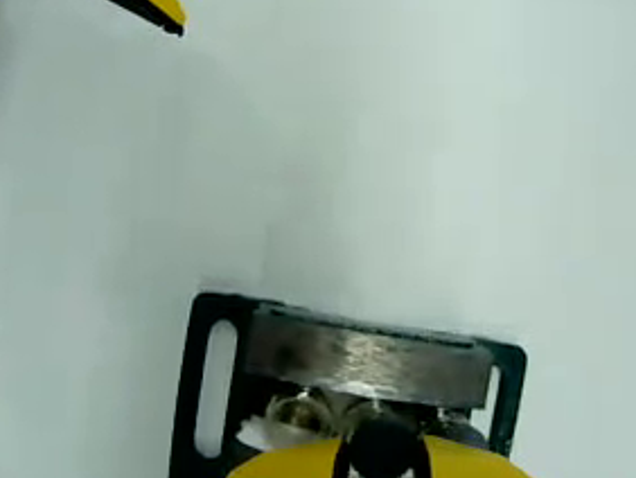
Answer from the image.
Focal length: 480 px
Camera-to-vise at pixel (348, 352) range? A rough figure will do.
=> roughly 14 cm
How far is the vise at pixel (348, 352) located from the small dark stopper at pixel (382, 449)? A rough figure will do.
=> roughly 3 cm
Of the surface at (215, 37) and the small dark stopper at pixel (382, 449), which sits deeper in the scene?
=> the surface at (215, 37)
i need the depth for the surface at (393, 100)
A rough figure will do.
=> roughly 20 cm
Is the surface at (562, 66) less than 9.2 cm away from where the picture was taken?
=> no
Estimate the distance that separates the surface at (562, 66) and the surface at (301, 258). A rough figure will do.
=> roughly 16 cm
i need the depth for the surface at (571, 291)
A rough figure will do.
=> roughly 19 cm
